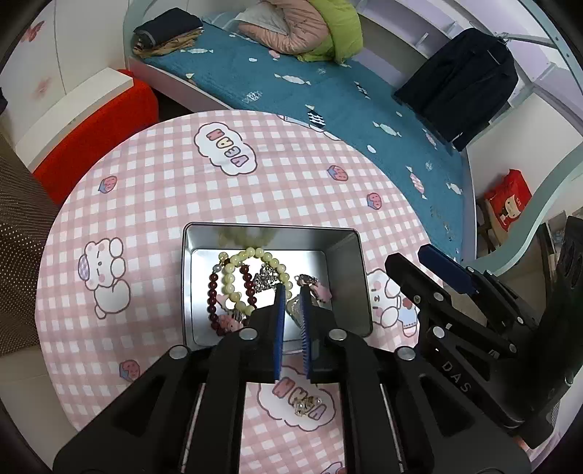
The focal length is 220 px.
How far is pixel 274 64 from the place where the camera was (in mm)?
856

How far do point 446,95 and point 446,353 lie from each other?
1461 millimetres

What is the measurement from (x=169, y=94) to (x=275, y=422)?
115.0cm

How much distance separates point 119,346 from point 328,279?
0.759ft

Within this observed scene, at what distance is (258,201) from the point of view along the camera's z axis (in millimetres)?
249

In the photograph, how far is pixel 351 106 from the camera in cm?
90.1

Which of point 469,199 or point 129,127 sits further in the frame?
point 469,199

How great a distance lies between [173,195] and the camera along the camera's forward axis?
0.217m

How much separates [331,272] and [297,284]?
0.039 meters

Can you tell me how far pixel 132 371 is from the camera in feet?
0.461

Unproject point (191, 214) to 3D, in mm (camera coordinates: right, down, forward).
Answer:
(-104, -20, 217)

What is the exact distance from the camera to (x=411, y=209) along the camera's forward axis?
33.5 centimetres

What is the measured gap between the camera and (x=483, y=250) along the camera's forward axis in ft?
4.388

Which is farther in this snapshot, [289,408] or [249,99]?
[249,99]

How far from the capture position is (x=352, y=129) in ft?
2.695

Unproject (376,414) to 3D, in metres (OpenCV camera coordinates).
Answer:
(0.022, 0.046, 0.041)

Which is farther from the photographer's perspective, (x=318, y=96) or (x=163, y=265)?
(x=318, y=96)

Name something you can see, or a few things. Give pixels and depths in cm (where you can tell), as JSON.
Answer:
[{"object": "pink checked round table", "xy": [164, 182], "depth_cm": 21.7}, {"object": "pale-green bead bracelet", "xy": [255, 255]}, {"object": "silver tin", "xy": [343, 277], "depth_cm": 21.2}, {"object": "small sparkly earring", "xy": [306, 405], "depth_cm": 18.3}, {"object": "dark-red bead bracelet", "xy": [212, 294]}, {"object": "red ottoman", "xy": [98, 124]}]
